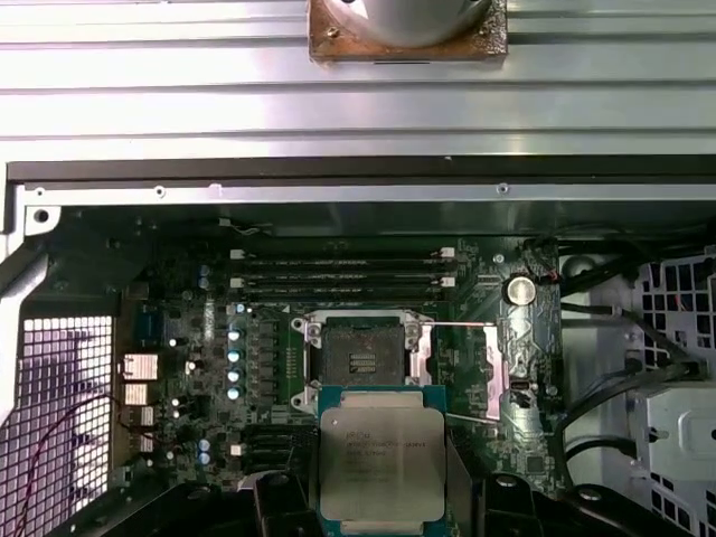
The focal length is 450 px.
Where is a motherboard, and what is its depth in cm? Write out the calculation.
Pixel: (254, 321)
Edges: (157, 359), (561, 366)
Span in the image = √((561 − 157)² + (366 − 359)²) = 404 px
Physical span ≈ 28.3 cm
Distance from the camera = focal length × physical span / span in the image = 450 × 28.3 / 404 = 31.5 cm
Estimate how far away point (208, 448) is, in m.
0.310
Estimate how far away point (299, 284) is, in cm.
32.3
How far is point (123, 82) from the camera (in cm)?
35.7
